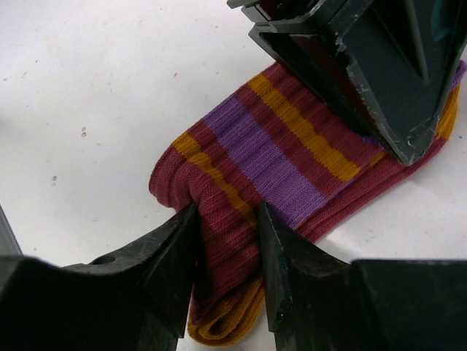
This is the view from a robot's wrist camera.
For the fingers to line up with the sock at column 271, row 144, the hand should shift 22 millimetres right.
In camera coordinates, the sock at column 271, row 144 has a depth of 147 millimetres.
